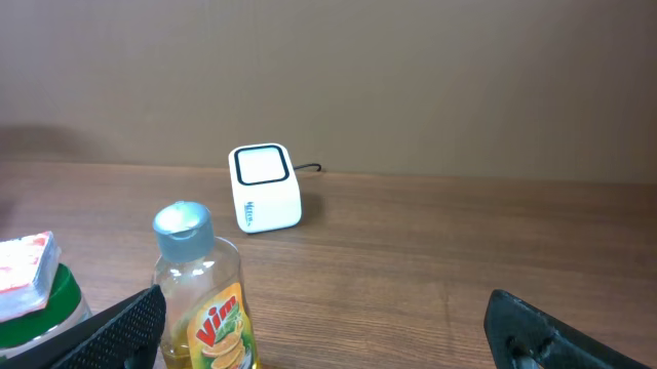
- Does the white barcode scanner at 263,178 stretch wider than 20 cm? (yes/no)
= No.
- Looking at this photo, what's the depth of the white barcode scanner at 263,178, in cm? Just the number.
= 46.4
